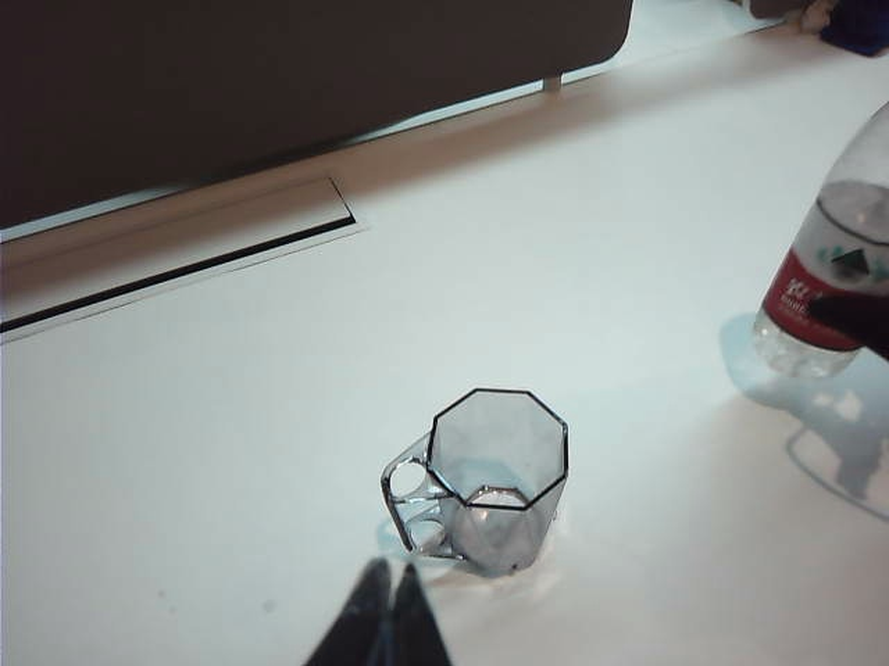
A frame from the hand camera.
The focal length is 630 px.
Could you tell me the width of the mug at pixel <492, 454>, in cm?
8.8 cm
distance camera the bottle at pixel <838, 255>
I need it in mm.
365 mm
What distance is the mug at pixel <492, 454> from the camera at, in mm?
424 mm
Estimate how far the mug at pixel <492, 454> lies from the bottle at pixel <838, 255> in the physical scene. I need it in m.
0.240 m
